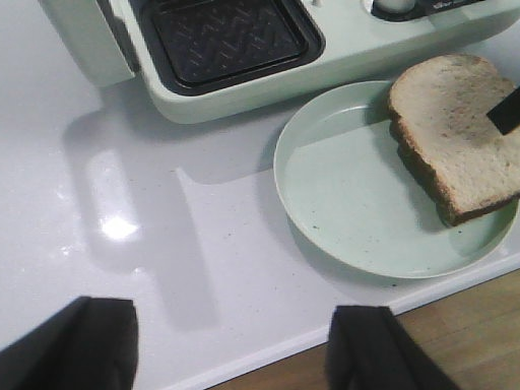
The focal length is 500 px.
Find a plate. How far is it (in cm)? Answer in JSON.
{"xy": [349, 193], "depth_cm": 39.8}
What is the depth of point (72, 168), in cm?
42.5
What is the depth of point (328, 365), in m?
0.113
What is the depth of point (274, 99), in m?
0.414
